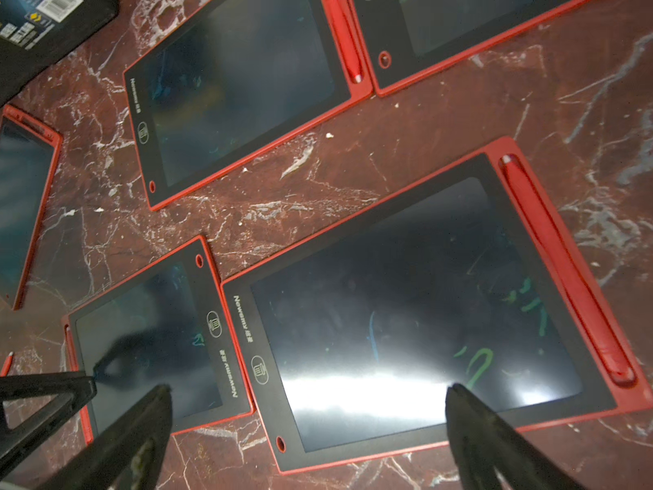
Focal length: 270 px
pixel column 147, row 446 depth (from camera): 0.079 meters
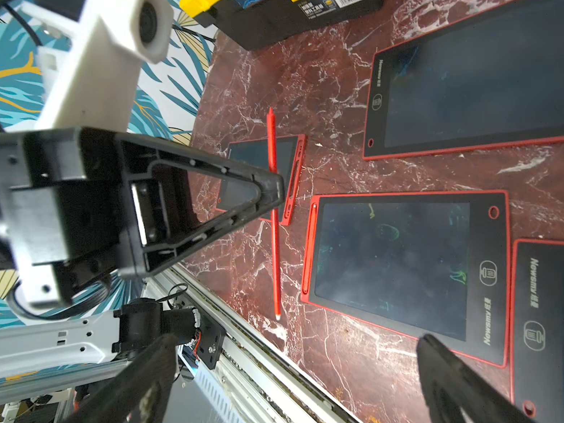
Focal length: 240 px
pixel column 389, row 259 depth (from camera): 0.273 meters
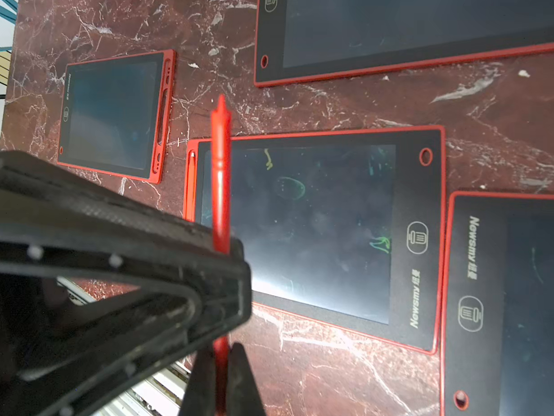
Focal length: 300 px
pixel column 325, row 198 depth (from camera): 0.257 meters
